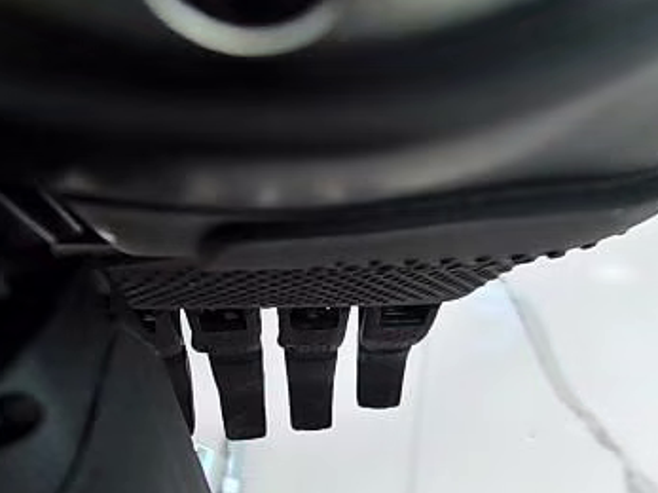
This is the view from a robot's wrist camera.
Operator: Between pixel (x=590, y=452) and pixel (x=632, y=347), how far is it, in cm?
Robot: Roughly 8.0 cm.
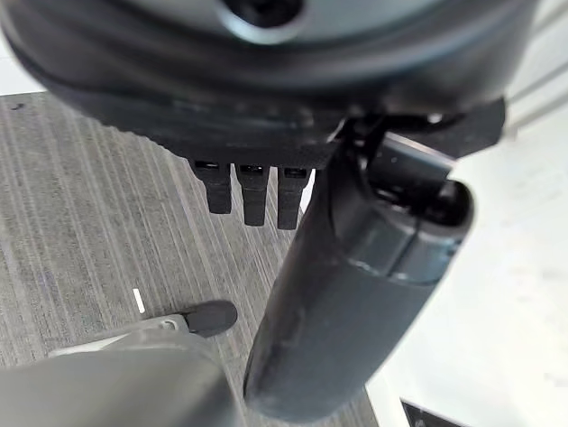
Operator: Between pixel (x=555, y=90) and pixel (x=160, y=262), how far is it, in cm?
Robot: Roughly 63.2 cm.
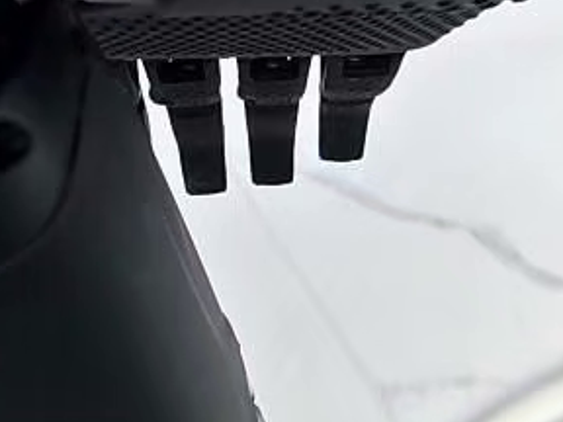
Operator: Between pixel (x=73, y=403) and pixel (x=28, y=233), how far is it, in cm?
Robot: Roughly 2.0 cm.
